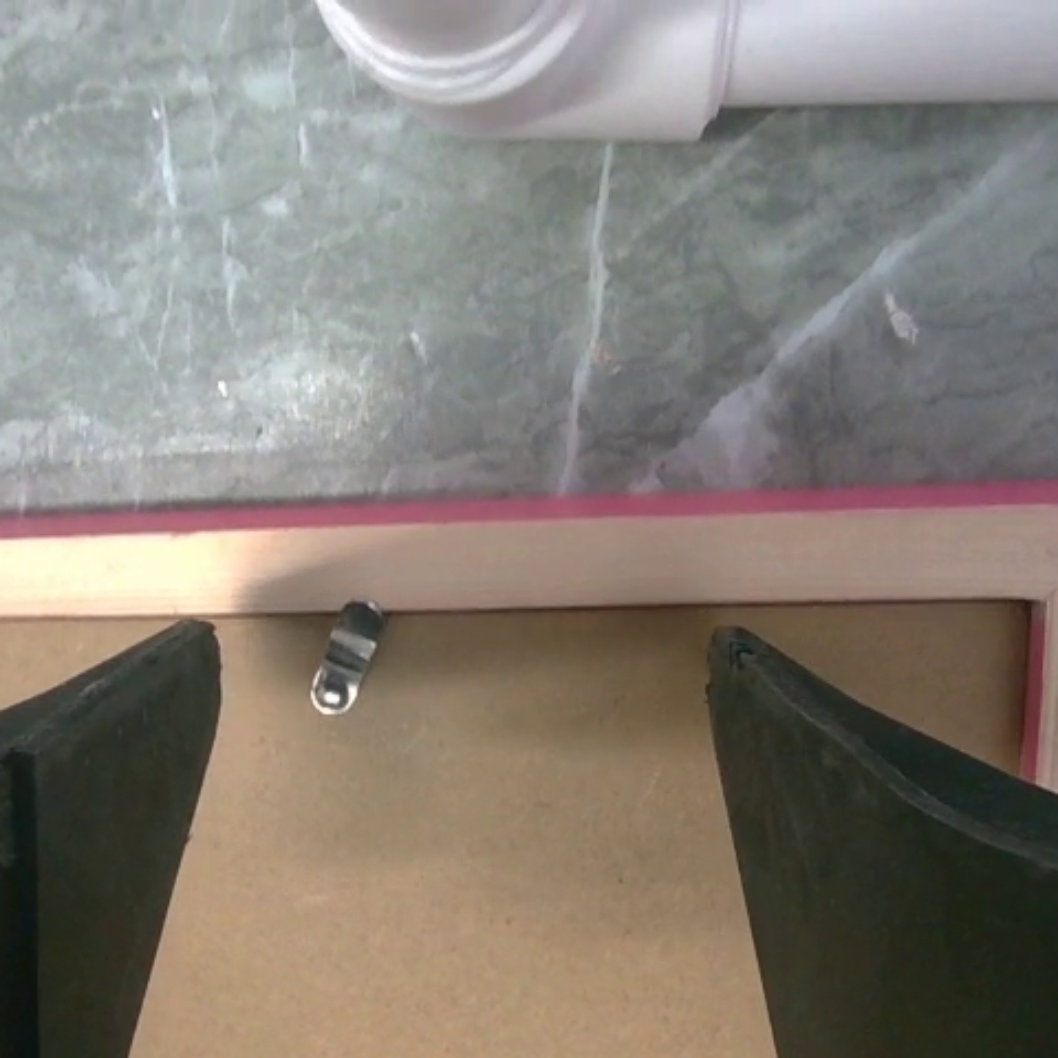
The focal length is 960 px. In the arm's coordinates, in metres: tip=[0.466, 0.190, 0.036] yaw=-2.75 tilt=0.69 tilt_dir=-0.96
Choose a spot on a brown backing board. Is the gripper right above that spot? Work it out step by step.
Brown backing board: pixel (455, 893)
Spot straight below the gripper: (473, 623)
Offset right in the picture ≈ -0.006 m
Offset up in the picture ≈ -0.060 m
Picture right, in the arm's axes = (cos(yaw), sin(yaw)) = (cos(-2.75), sin(-2.75)) = (-0.924, -0.382)
Picture up, in the arm's axes = (-sin(yaw), cos(yaw)) = (0.382, -0.924)
Move = offset right * picture right + offset up * picture up = -0.006 * (-0.924, -0.382) + (-0.060) * (0.382, -0.924) = (-0.017, 0.058) m
Goal = tip + move = (0.466, 0.190) + (-0.017, 0.058) = (0.449, 0.248) m
Length of the move = sqrt((-0.017)^2 + 0.058^2) = 0.060 m
Lined up (within 0.02 m)? 0.060 >= 0.02, so no
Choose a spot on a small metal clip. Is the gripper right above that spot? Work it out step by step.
Small metal clip: pixel (358, 622)
Spot straight below the gripper: (473, 623)
Offset right in the picture ≈ -0.020 m
Offset up in the picture ≈ -0.001 m
Picture right, in the arm's axes = (cos(yaw), sin(yaw)) = (cos(-2.75), sin(-2.75)) = (-0.924, -0.382)
Picture up, in the arm's axes = (-sin(yaw), cos(yaw)) = (0.382, -0.924)
Move = offset right * picture right + offset up * picture up = -0.020 * (-0.924, -0.382) + (-0.001) * (0.382, -0.924) = (0.018, 0.009) m
Goal = tip + move = (0.466, 0.190) + (0.018, 0.009) = (0.484, 0.199) m
Length of the move = sqrt(0.018^2 + 0.009^2) = 0.02012 m
Lined up (within 0.02 m)? 0.02012 >= 0.02, so no
